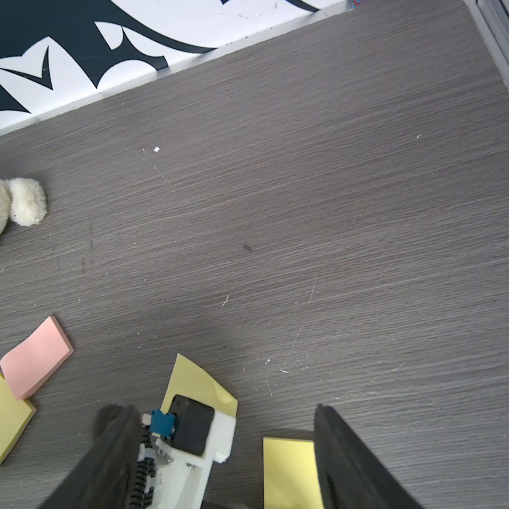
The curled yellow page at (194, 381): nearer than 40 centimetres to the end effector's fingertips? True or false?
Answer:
true
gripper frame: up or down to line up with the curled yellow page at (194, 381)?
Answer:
down
